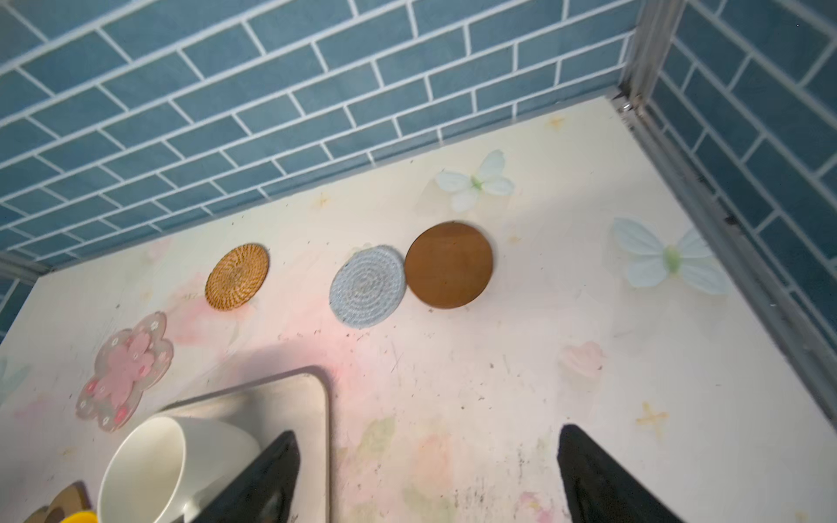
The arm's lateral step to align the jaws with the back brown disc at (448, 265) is 3.3 cm right.
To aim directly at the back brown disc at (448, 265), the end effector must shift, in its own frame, down.
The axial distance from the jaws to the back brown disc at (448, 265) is 26.8 cm.
